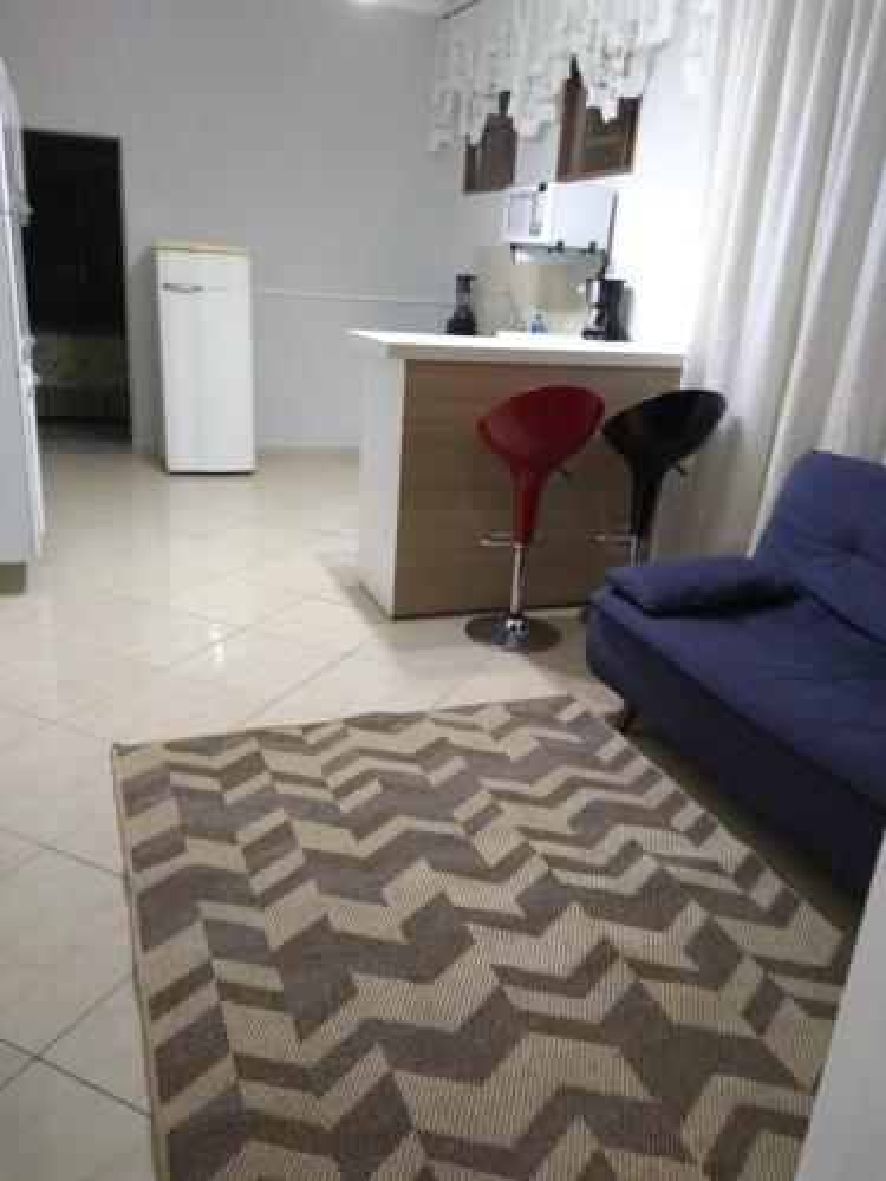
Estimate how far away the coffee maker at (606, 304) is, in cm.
385.2
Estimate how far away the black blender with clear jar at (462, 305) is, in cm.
534.4
